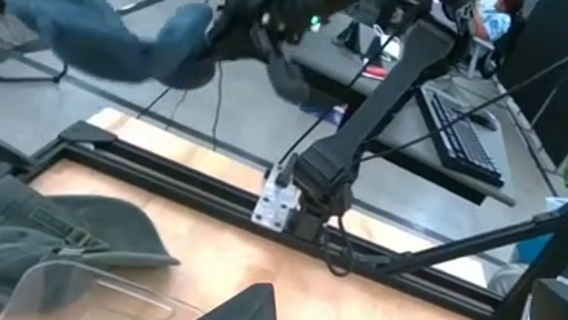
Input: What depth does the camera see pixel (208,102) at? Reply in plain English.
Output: The scene depth at pixel (208,102) is 3155 mm.
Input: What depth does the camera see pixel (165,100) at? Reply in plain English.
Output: The scene depth at pixel (165,100) is 2981 mm.
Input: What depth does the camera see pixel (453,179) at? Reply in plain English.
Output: The scene depth at pixel (453,179) is 1087 mm.
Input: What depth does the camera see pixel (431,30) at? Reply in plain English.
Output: The scene depth at pixel (431,30) is 680 mm.
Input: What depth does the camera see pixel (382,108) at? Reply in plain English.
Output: The scene depth at pixel (382,108) is 705 mm.
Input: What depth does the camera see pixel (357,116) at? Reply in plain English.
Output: The scene depth at pixel (357,116) is 714 mm.
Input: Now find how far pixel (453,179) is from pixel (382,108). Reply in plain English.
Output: Going straight from pixel (382,108) to pixel (453,179) covers 466 mm.
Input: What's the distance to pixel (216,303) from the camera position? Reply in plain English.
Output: The estimated depth of pixel (216,303) from the camera is 618 mm.
